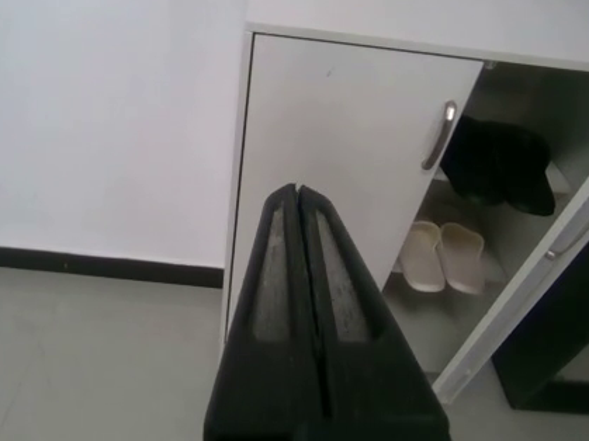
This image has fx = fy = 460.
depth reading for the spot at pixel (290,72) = 0.545m
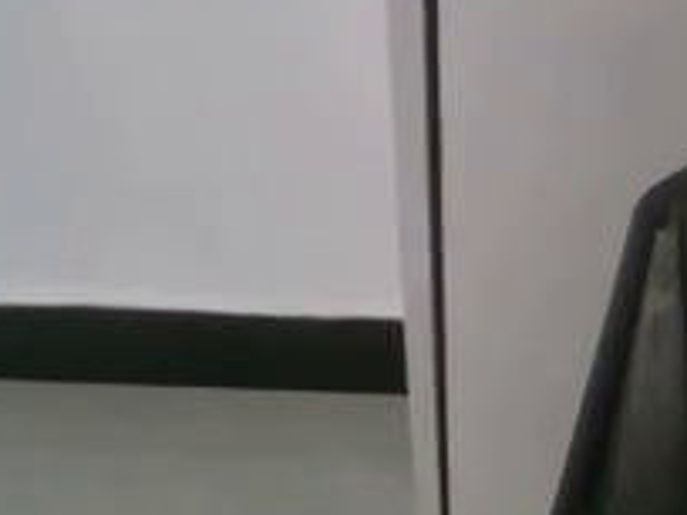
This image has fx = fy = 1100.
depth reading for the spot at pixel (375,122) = 0.728m
